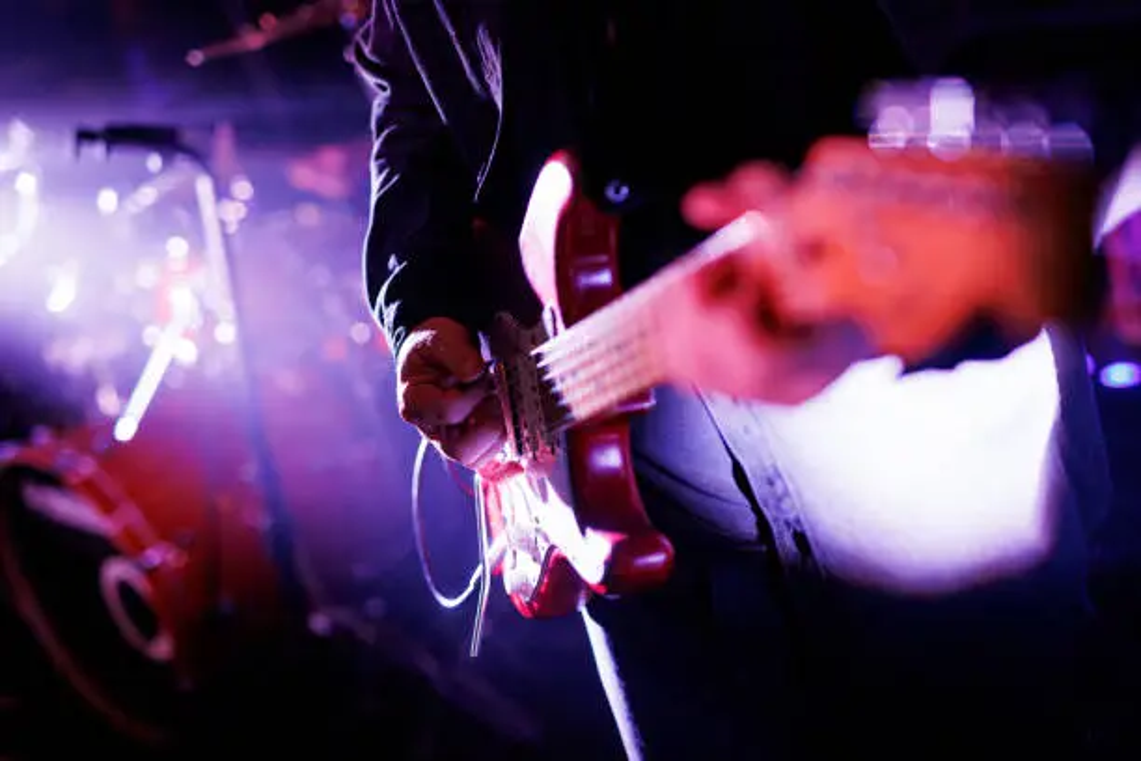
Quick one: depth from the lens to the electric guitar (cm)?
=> About 76.7 cm.
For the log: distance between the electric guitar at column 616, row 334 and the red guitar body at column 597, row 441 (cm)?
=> About 11.7 cm.
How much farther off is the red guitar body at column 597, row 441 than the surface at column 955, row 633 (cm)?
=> About 12.4 cm.
